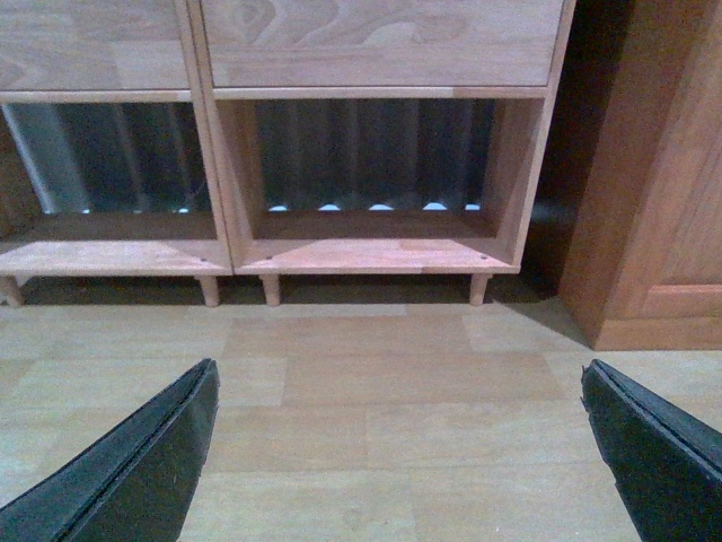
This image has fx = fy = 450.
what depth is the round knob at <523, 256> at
I can't see the round knob here.

